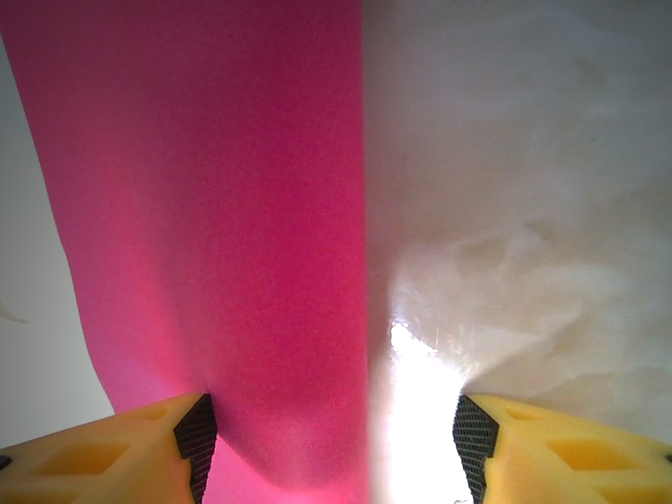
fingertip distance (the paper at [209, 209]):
5.3cm
